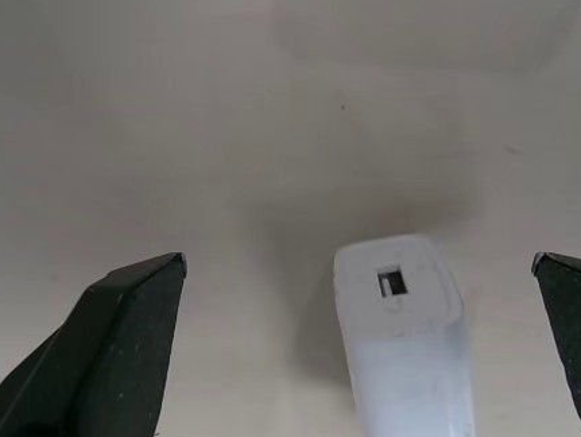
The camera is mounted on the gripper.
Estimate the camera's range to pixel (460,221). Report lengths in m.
Approximately 0.13 m
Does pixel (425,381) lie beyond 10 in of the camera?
No
